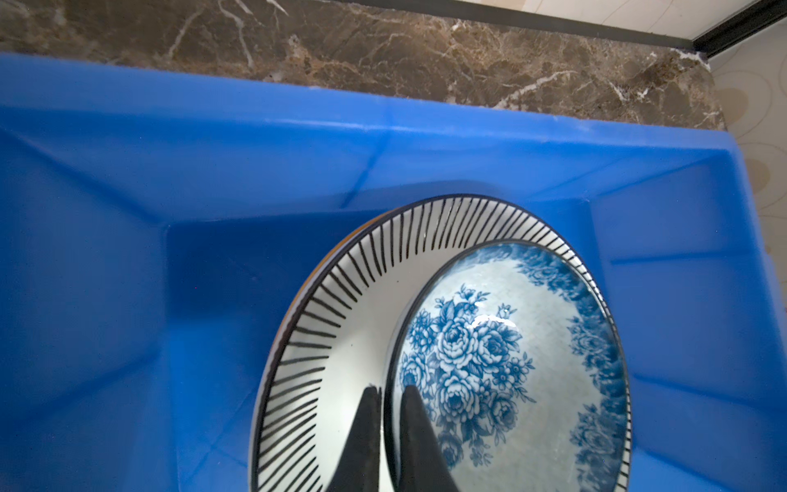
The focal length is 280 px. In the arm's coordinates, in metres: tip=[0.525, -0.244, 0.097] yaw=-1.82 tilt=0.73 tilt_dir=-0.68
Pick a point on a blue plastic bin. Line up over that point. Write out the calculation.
Blue plastic bin: at (184, 188)
Spot straight below the gripper: (355, 374)
Error right in the image ≈ -0.073 m
Error up in the image ≈ 0.073 m
Image right, in the arm's axes = (cos(yaw), sin(yaw)) = (cos(-1.82), sin(-1.82)) = (-0.247, -0.969)
Image up, in the arm's axes = (-sin(yaw), cos(yaw)) = (0.969, -0.247)
Move = error right · image right + error up · image up = -0.073 · (-0.247, -0.969) + 0.073 · (0.969, -0.247) = (0.089, 0.053) m
Target = tip + move = (0.525, -0.244) + (0.089, 0.053) = (0.614, -0.191) m
Length of the move = √(0.089² + 0.053²) = 0.104 m
Lined up before the move (within 0.02 m)? 0.104 ≥ 0.02, so no
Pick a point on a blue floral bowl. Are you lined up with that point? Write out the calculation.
Blue floral bowl: at (506, 349)
Spot straight below the gripper: (355, 374)
Error right in the image ≈ 0.085 m
Error up in the image ≈ 0.007 m
Image right, in the arm's axes = (cos(yaw), sin(yaw)) = (cos(-1.82), sin(-1.82)) = (-0.247, -0.969)
Image up, in the arm's axes = (-sin(yaw), cos(yaw)) = (0.969, -0.247)
Move = error right · image right + error up · image up = 0.085 · (-0.247, -0.969) + 0.007 · (0.969, -0.247) = (-0.014, -0.084) m
Target = tip + move = (0.525, -0.244) + (-0.014, -0.084) = (0.511, -0.328) m
Length of the move = √((-0.014)² + (-0.084)²) = 0.085 m
Lined up (within 0.02 m)? 0.085 ≥ 0.02, so no
